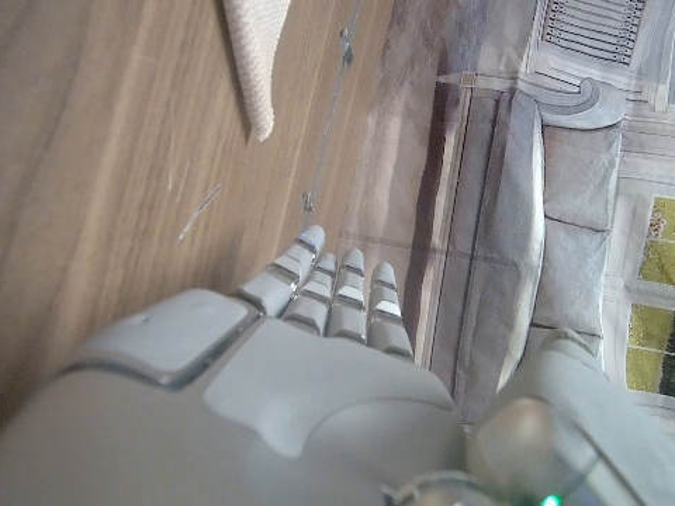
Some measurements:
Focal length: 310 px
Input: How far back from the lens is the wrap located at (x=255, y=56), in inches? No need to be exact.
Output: 6 in.
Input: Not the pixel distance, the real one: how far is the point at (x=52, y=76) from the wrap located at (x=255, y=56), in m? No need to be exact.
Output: 0.09 m.
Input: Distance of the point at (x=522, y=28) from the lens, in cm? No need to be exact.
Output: 56 cm.
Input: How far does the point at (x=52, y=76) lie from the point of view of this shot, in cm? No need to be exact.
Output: 9 cm.
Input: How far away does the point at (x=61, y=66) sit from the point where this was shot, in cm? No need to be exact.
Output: 10 cm.
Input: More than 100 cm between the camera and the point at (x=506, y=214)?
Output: No.
